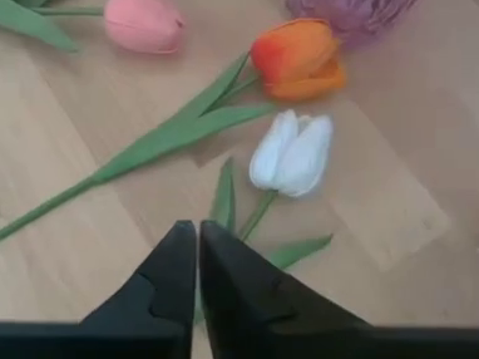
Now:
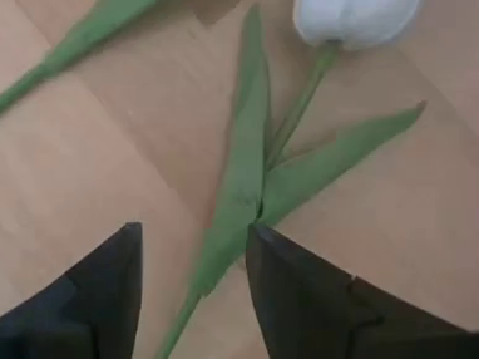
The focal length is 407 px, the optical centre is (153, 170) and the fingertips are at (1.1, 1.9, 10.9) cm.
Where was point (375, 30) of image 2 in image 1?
[294, 188]
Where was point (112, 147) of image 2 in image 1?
[128, 235]
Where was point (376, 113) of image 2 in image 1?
[303, 236]
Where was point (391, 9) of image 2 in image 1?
[303, 178]
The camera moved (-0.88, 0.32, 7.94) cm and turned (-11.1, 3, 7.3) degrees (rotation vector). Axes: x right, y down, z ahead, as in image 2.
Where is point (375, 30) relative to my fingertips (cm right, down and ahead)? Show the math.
Match in image 1: (294, 188)
Lens distortion: small
With the camera's turn undone = (294, 188) rotated by (11.1, -3, -7.3) degrees = (268, 92)
Disparity in x = 268 - 375 = -107 px
Pixels from centre = 268 - 153 = 115 px
Depth = (focal length * move right - pixels from centre * move ahead) / disparity = (407 * (-0.88) - 115 * 7.94) / (-107) = (-358.16 - 913.1) / (-107) = -1271.26 / (-107) = 11.9 cm
Right of the camera = (x - centre x) * depth / focal length = (375 - 153) * 11.9 / 407 = 6.5 cm
Down from the camera = (y - centre y) * depth / focal length = (30 - 170) * 11.9 / 407 = -4.1 cm
Offset = (right, down, depth) - fingertips = (6.5, -4.1, 11.9) - (1.1, 1.9, 10.9) = (5.4, -6.0, 1.0) cm
Between the fingers? no
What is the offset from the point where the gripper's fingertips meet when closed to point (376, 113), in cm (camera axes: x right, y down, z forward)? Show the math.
Match in image 1: (303, 236)
Lens distortion: small
With the camera's turn undone = (303, 236) rotated by (11.1, -3, -7.3) degrees = (280, 139)
Disparity in x = 280 - 376 = -96 px
Pixels from centre = 280 - 153 = 127 px
Depth = (focal length * move right - pixels from centre * move ahead) / disparity = (407 * (-0.88) - 127 * 7.94) / (-96) = (-358.16 - 1008.38) / (-96) = -1366.54 / (-96) = 14.2 cm
Right of the camera = (x - centre x) * depth / focal length = (376 - 153) * 14.2 / 407 = 7.8 cm
Down from the camera = (y - centre y) * depth / focal length = (113 - 170) * 14.2 / 407 = -2.0 cm
Offset = (right, down, depth) - fingertips = (7.8, -2.0, 14.2) - (1.1, 1.9, 10.9) = (6.7, -3.9, 3.3) cm
Between the fingers? no
